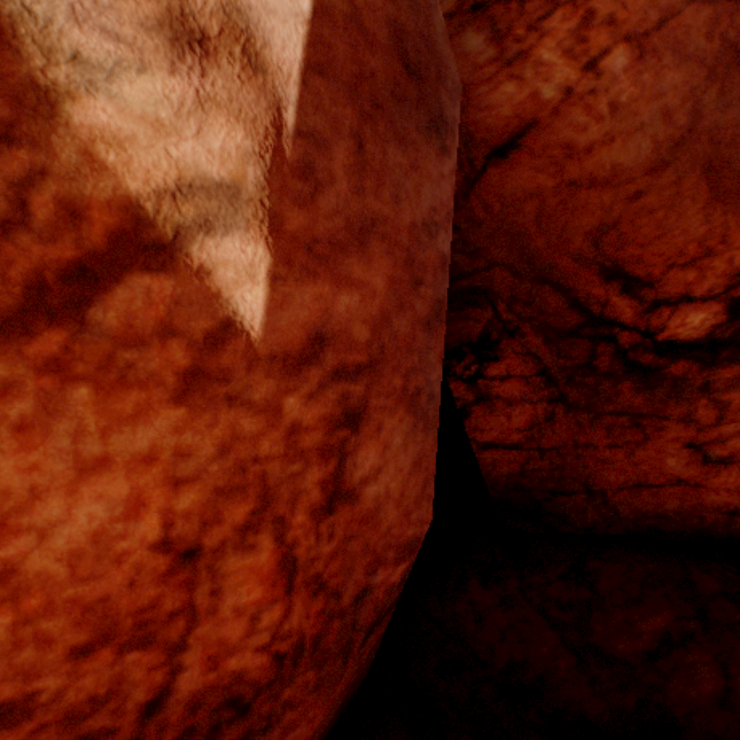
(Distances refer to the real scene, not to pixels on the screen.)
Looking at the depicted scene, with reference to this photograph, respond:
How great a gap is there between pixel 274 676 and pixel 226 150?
3.00 m

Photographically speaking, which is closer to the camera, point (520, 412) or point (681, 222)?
point (681, 222)

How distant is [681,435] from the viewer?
686cm

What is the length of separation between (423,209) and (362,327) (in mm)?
1080

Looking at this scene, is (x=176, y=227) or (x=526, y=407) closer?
(x=176, y=227)

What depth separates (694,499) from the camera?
7.20 m

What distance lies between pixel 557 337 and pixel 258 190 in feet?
17.7

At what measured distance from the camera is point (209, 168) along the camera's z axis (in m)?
2.20

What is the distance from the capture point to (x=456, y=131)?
391 cm

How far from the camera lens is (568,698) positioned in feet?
18.5

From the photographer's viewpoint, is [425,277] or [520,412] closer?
[425,277]

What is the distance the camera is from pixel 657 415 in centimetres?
686

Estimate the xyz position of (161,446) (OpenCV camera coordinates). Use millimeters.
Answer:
(-965, 350, 2322)

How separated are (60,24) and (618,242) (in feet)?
18.7

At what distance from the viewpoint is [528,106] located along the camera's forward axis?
5.70 meters

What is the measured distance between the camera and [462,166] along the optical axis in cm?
646

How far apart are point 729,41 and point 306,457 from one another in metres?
6.15

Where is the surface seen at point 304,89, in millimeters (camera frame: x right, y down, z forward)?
(-347, -1472, 2645)

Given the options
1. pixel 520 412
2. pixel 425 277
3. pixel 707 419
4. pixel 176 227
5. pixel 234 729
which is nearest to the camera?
pixel 176 227

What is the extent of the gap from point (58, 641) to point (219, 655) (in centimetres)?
87

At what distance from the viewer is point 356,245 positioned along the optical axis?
305 centimetres

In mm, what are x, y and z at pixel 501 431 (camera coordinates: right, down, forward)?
(1869, 886, 7606)

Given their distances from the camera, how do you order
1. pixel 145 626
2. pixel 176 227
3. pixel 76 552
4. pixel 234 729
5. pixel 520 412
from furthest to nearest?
1. pixel 520 412
2. pixel 234 729
3. pixel 145 626
4. pixel 76 552
5. pixel 176 227
